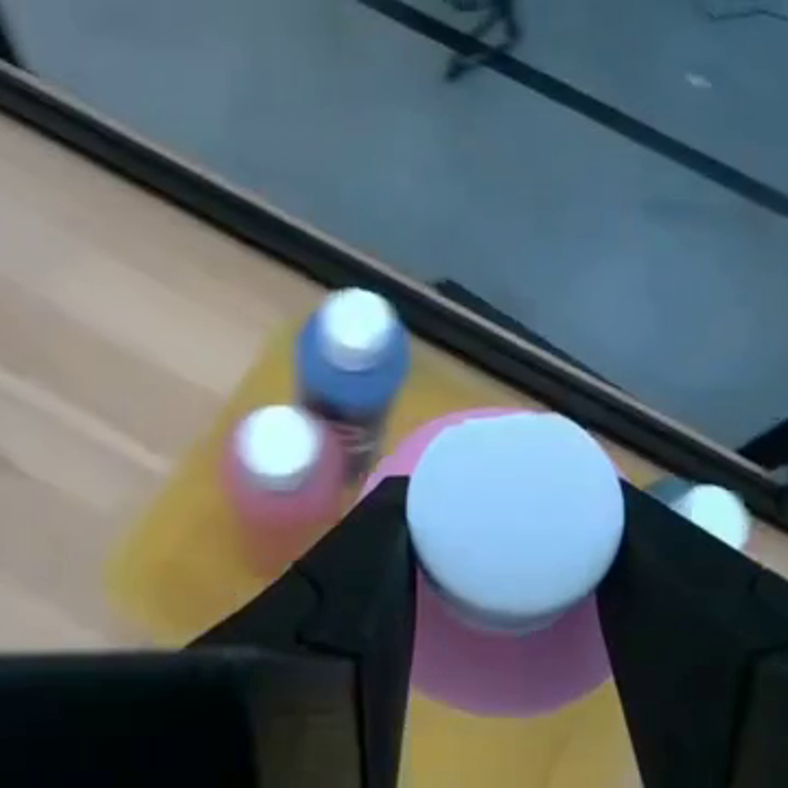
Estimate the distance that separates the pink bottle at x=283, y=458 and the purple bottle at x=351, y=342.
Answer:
54 mm
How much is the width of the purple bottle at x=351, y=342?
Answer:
43 mm
